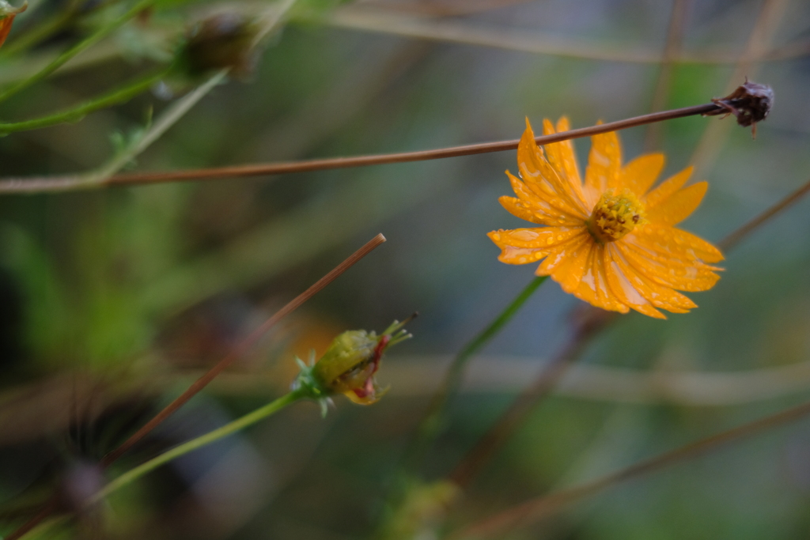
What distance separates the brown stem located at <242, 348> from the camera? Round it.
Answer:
It's roughly 0.16 m from the lens.
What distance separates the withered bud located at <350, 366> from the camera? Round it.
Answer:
It's roughly 0.15 m from the lens.
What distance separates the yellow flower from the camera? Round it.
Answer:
It's roughly 0.17 m from the lens.
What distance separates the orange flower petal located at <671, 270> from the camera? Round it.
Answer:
It's roughly 0.16 m from the lens.
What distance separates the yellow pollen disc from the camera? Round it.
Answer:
It's roughly 0.16 m from the lens.
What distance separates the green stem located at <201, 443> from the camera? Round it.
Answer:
It's roughly 0.15 m from the lens.
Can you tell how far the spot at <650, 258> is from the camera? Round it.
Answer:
About 0.17 m.
